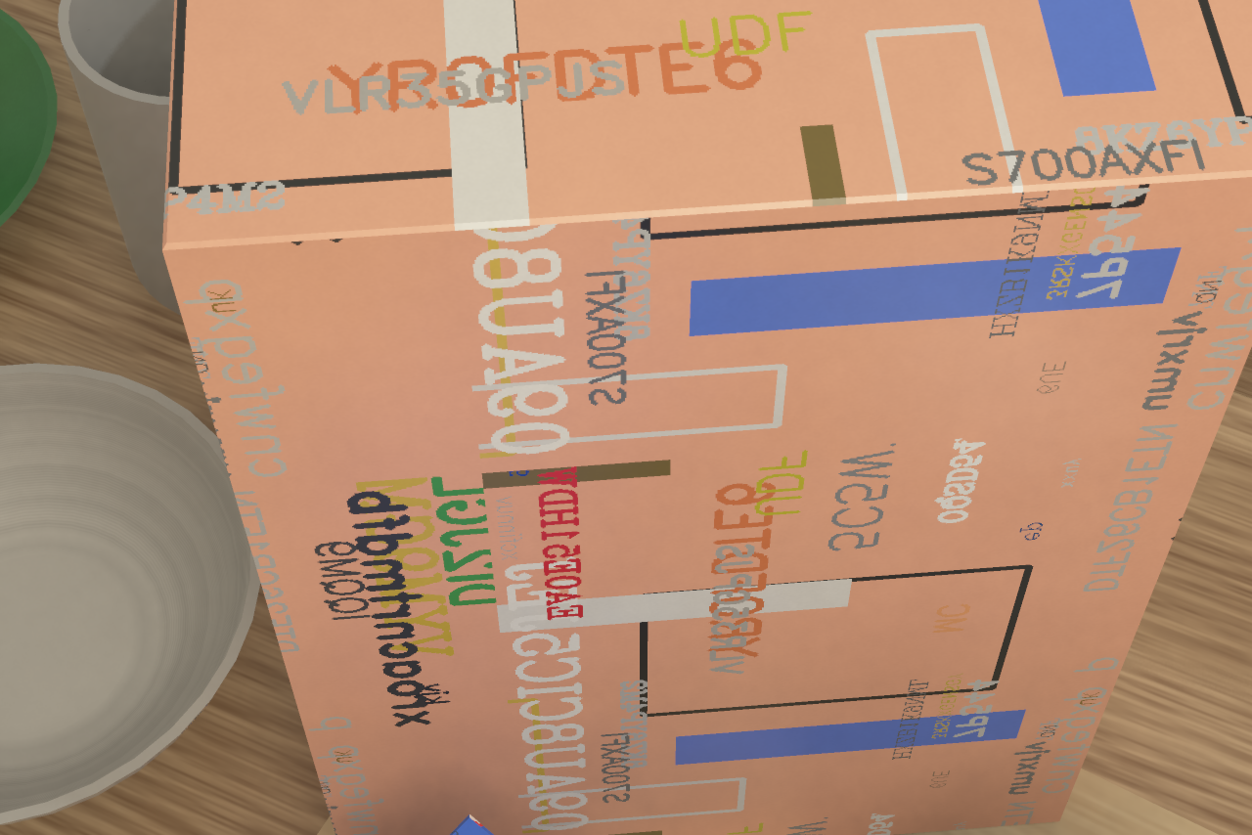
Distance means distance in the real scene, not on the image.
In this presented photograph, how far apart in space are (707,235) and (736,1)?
48 millimetres

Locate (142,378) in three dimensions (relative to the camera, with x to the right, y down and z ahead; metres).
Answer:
(-0.149, -0.012, 0.661)

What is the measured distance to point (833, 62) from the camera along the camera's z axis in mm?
367

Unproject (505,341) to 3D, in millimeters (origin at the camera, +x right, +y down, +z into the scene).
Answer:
(-21, -13, 374)

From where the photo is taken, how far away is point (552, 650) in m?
0.47

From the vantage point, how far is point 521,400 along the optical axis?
1.278 feet

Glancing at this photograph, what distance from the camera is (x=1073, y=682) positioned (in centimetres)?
50.5

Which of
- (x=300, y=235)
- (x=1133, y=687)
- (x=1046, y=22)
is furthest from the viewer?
(x=1133, y=687)

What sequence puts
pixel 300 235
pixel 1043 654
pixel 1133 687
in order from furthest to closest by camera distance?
pixel 1133 687 → pixel 1043 654 → pixel 300 235

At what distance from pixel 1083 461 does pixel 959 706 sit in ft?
0.35

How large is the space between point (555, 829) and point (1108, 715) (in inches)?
6.31

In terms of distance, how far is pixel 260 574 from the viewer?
0.43 meters

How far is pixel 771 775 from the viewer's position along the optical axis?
535mm

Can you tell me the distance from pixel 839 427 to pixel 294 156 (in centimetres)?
11.7

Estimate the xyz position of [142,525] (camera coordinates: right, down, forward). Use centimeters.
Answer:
(-14.0, 3.1, 62.0)

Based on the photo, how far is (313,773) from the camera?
1.925ft

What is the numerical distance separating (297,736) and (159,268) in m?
0.16

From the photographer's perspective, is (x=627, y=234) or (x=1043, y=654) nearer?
(x=627, y=234)

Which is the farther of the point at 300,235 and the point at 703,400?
the point at 703,400

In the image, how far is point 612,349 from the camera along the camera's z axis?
0.38 meters

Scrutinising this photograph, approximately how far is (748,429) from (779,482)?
0.82 inches

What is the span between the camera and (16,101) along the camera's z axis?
2.312ft
